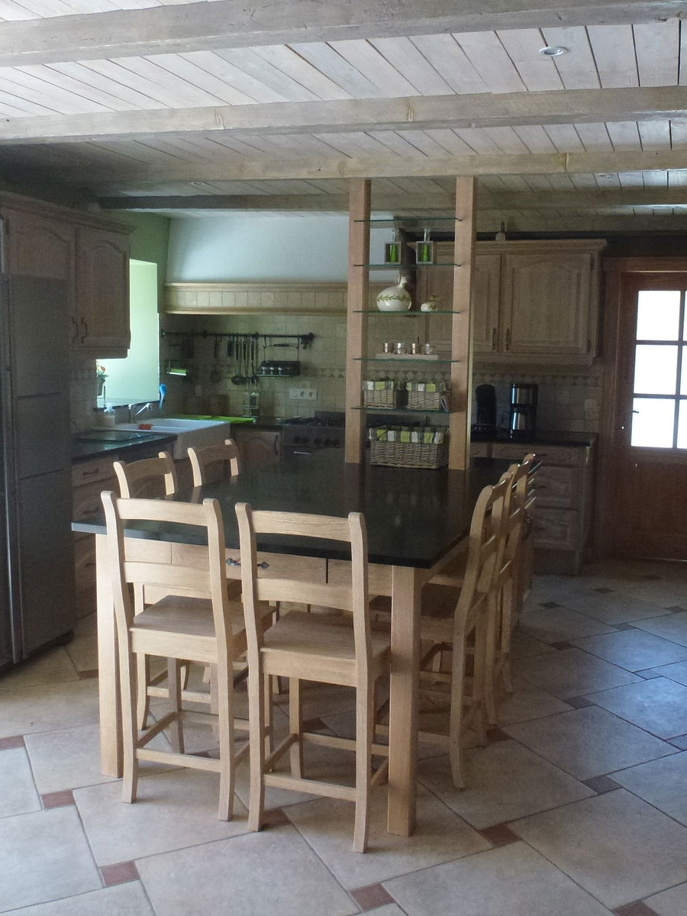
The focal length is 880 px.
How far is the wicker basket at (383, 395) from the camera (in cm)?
446.8
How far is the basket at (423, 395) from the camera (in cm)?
439.4
